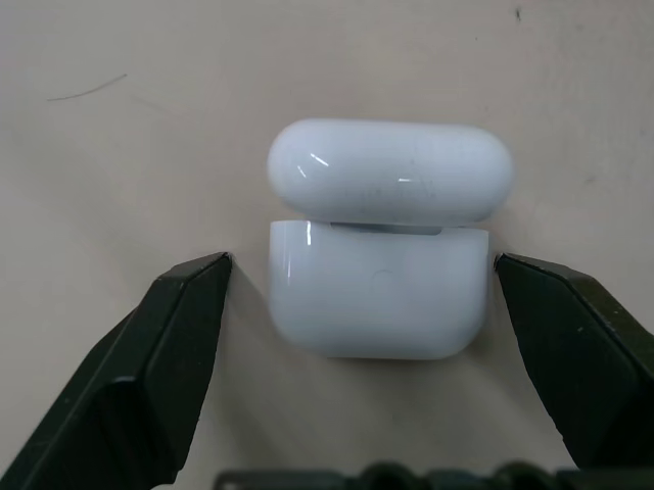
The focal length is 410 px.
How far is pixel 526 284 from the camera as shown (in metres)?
0.08

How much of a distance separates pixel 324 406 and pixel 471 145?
69 mm

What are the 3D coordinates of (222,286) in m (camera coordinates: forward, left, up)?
(0.088, 0.023, -0.009)

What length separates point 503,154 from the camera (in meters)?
0.08

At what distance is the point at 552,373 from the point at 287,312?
5.3cm

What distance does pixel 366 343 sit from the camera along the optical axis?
8.2cm

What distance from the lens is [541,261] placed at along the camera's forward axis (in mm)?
85

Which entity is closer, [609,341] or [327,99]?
[609,341]

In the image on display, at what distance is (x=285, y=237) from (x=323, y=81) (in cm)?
5.1

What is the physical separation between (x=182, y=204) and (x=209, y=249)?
0.01 meters

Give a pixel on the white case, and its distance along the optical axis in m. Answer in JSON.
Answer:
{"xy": [380, 265], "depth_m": 0.082}

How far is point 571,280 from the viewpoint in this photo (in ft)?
0.24

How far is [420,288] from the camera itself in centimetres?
8.2

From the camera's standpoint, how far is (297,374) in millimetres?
98

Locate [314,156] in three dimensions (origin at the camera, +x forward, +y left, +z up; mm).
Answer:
(72, 2, 16)

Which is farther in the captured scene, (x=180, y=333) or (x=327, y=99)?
(x=327, y=99)

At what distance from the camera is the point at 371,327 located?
0.08 metres
